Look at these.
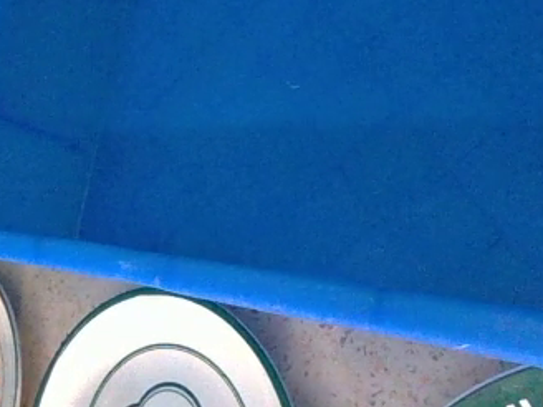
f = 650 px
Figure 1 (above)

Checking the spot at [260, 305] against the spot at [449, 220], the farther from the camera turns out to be the spot at [449, 220].
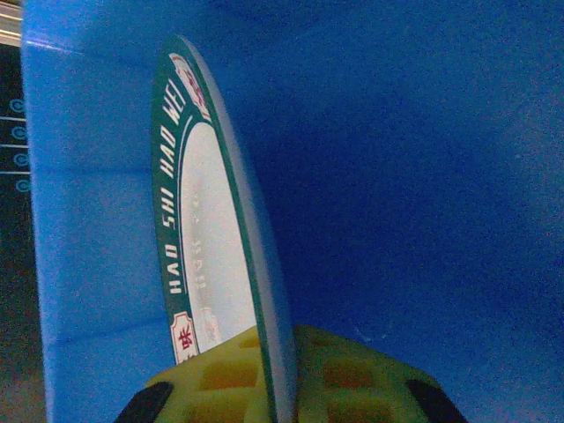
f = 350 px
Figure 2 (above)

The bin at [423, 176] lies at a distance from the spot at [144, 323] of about 18 cm.
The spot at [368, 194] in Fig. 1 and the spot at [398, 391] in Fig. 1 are 8 cm apart.
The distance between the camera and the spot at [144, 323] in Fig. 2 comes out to 21 cm.
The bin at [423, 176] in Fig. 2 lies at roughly 11 cm from the camera.
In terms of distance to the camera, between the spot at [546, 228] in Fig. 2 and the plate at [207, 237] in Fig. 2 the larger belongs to the plate at [207, 237] in Fig. 2.
